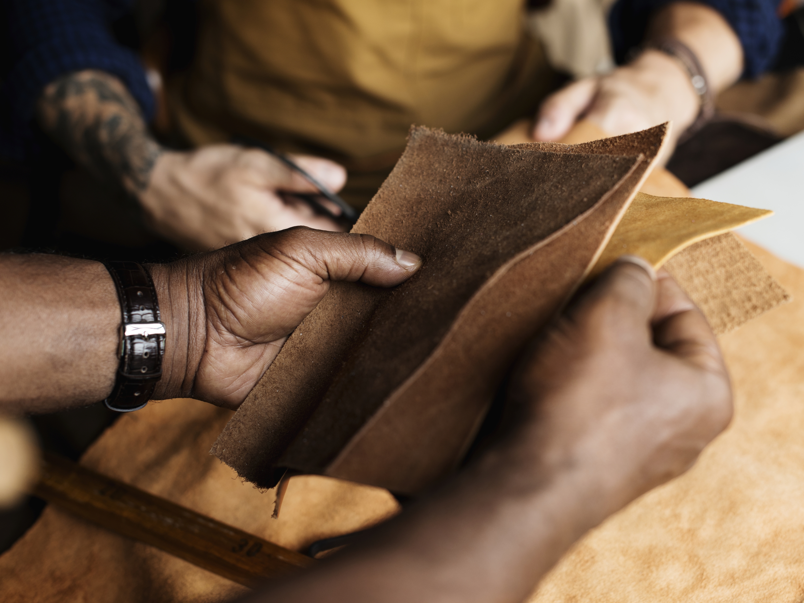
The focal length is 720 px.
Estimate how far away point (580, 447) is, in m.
0.23
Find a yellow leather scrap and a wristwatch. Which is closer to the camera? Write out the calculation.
Yellow leather scrap: pixel (670, 227), depth: about 29.7 cm
Wristwatch: pixel (136, 337), depth: about 33.8 cm
Compare the depths: 29.7 < 33.8
Closer to the camera: yellow leather scrap
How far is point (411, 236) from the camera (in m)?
0.35
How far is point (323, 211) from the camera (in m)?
0.50
